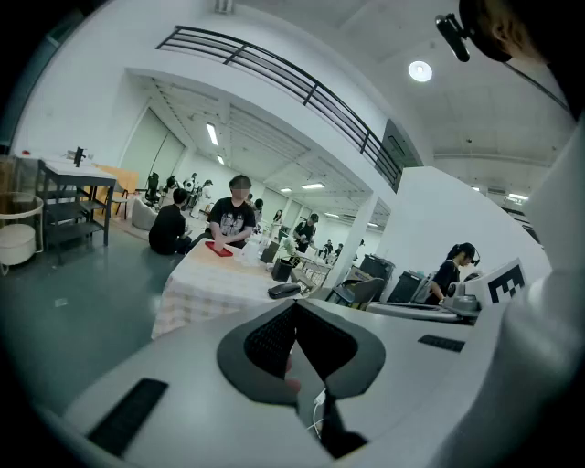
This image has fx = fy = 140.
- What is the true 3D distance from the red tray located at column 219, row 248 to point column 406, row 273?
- roughly 2.67 m
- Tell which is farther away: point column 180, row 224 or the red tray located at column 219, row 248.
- point column 180, row 224
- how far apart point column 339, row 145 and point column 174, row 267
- roughly 3.08 m
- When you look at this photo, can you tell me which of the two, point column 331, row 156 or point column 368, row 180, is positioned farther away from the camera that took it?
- point column 368, row 180
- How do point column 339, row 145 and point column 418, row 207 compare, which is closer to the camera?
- point column 339, row 145
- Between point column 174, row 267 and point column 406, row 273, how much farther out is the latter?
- roughly 0.58 m
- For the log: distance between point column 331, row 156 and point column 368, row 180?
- roughly 1.04 m
